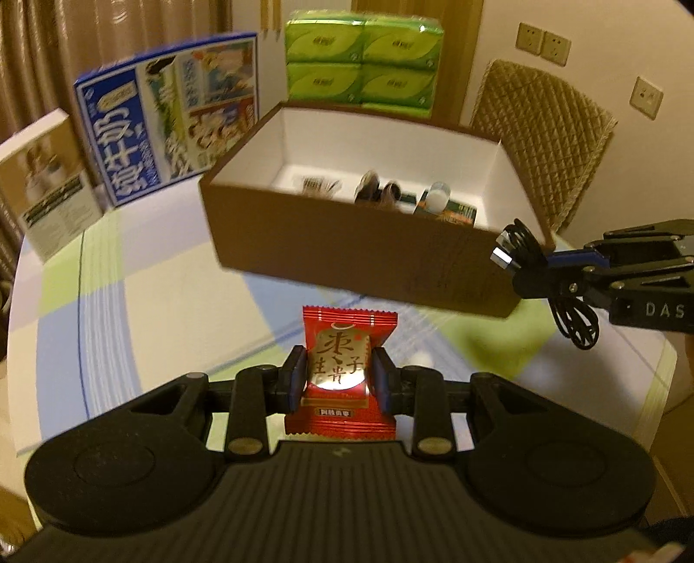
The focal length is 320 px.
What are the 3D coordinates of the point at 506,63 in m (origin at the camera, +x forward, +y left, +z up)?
(0.709, -0.495, 0.630)

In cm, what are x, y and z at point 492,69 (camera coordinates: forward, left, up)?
(74.6, -45.7, 62.1)

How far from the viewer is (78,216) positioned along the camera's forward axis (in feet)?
1.224

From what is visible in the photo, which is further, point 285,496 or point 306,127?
point 306,127

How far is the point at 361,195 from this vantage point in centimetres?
41.6

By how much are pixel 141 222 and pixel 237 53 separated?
295mm

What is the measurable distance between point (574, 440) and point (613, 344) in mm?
408

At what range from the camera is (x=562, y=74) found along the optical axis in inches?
24.10

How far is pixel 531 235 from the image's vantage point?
0.168 meters

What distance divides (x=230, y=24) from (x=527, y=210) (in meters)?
1.371

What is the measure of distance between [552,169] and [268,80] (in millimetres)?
960

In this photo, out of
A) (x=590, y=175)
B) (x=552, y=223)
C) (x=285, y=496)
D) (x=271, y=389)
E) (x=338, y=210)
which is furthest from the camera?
(x=552, y=223)

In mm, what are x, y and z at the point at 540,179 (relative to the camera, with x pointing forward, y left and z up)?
(777, -581, 279)

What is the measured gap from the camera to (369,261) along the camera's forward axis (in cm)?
30.9

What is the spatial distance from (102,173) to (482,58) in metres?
1.082

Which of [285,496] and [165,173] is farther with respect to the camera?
[165,173]

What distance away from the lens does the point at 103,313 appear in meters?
0.305

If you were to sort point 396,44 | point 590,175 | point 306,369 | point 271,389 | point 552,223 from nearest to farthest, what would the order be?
point 271,389, point 306,369, point 396,44, point 590,175, point 552,223

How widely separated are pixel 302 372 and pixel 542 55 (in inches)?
40.74

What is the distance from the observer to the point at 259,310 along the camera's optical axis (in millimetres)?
332

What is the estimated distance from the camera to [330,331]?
15.3cm

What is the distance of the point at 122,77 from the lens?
0.996 ft

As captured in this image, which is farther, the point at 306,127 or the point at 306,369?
the point at 306,127
